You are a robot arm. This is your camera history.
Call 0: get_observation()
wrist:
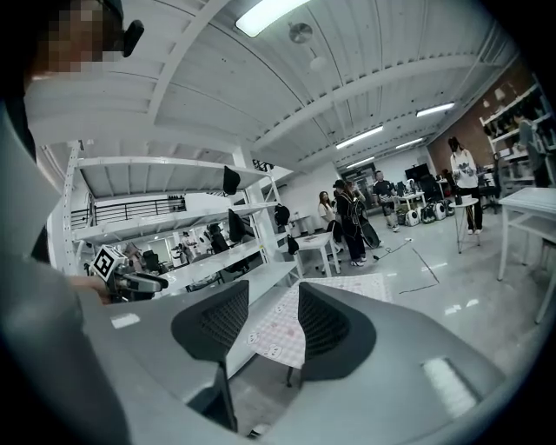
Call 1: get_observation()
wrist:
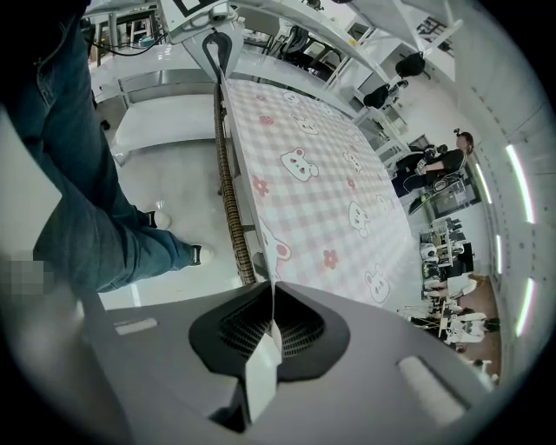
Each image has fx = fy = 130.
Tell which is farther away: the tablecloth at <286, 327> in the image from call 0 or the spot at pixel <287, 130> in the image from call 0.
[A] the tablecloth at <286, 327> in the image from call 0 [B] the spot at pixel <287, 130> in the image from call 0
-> B
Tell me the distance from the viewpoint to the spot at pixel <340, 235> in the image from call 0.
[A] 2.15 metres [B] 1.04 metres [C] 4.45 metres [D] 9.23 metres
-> A
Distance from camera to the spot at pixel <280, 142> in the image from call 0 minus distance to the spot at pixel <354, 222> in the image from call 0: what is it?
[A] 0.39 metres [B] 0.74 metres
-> B
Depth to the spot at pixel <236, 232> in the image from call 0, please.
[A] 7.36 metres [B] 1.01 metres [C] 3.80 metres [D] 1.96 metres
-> B
